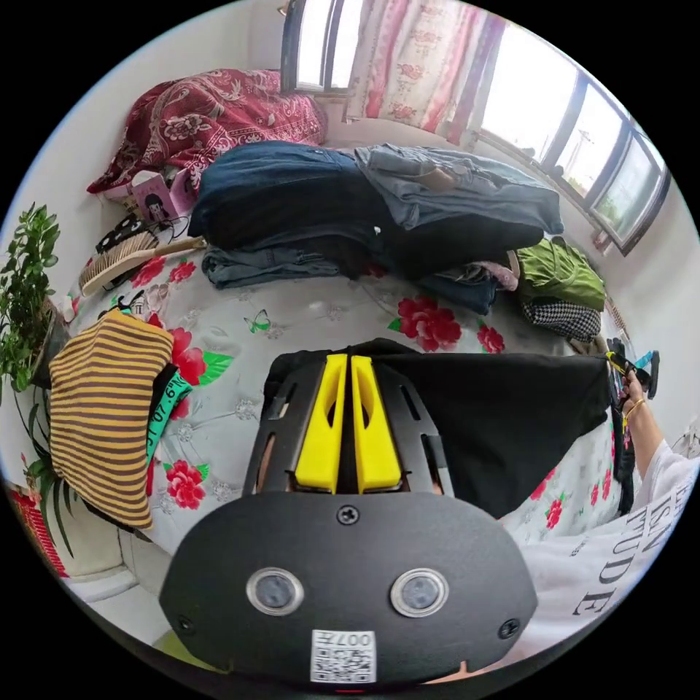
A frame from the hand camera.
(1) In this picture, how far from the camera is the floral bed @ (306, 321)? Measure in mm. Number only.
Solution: 460
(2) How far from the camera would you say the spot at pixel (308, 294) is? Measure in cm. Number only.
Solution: 49.1
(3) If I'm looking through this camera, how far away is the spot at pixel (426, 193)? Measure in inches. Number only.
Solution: 10.5
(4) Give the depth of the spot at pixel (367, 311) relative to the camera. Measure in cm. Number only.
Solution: 49.5
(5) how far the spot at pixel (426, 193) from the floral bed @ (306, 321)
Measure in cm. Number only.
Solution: 35.9
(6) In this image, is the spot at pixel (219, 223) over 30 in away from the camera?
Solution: no
